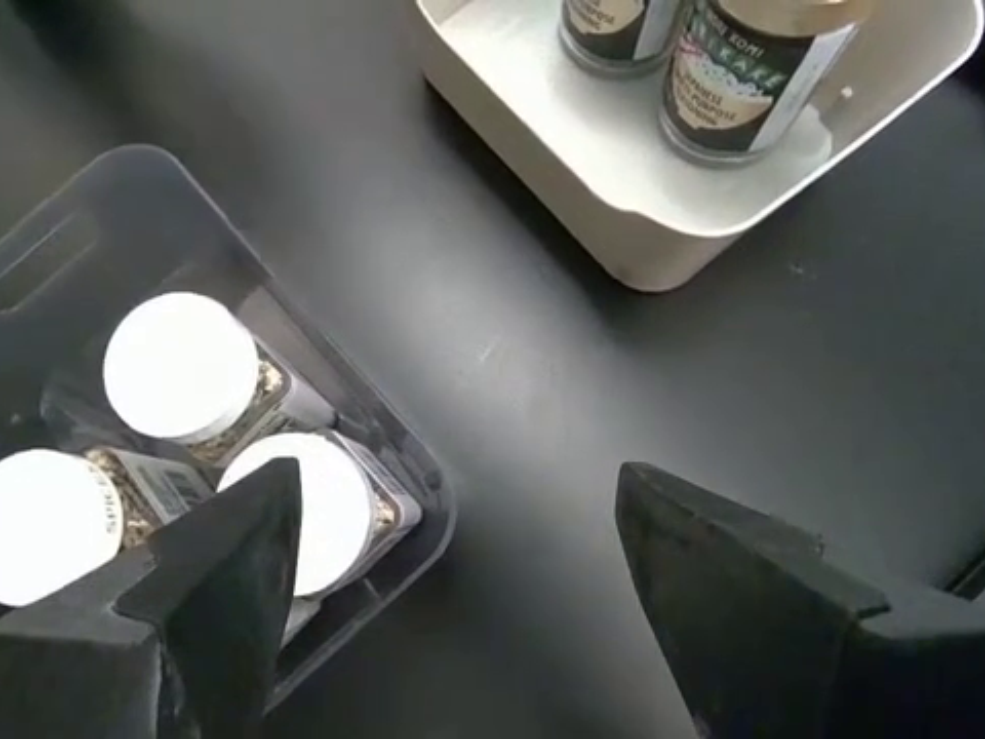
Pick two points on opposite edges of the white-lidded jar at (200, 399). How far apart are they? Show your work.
True span ≈ 3.8 cm
Edges: (166, 438), (255, 341)
Span in the image = sqrt((255 - 166)^2 + (438 - 341)^2) = 132 px
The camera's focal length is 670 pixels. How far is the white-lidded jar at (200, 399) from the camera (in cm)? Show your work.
Distance = focal length * true span / span in the image = 670 * 3.8 / 132 = 19.3 cm
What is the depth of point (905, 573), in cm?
25.3
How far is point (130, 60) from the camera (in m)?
0.365
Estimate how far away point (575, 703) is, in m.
0.261
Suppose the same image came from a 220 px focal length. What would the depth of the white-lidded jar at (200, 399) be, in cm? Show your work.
Distance = focal length * true span / span in the image = 220 * 3.8 / 132 = 6.3 cm
